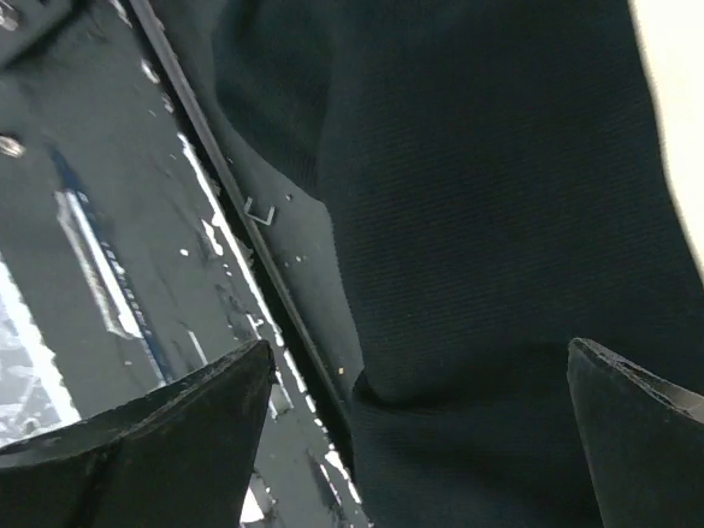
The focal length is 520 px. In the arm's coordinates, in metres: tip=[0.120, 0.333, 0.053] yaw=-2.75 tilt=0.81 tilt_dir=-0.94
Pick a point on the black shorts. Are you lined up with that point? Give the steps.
Black shorts: pixel (495, 181)
Spot straight below the gripper: (436, 333)
Offset right in the picture ≈ 0.019 m
Offset up in the picture ≈ 0.051 m
Picture right, in the arm's axes = (cos(yaw), sin(yaw)) = (cos(-2.75), sin(-2.75)) = (-0.924, -0.382)
Picture up, in the arm's axes = (-sin(yaw), cos(yaw)) = (0.382, -0.924)
Move = offset right · picture right + offset up · picture up = 0.019 · (-0.924, -0.382) + 0.051 · (0.382, -0.924) = (0.002, -0.054) m
New position = tip + move = (0.120, 0.333) + (0.002, -0.054) = (0.122, 0.279) m
Length of the move = √(0.002² + (-0.054)²) = 0.054 m
Lined up (within 0.02 m)? 0.054 ≥ 0.02, so no
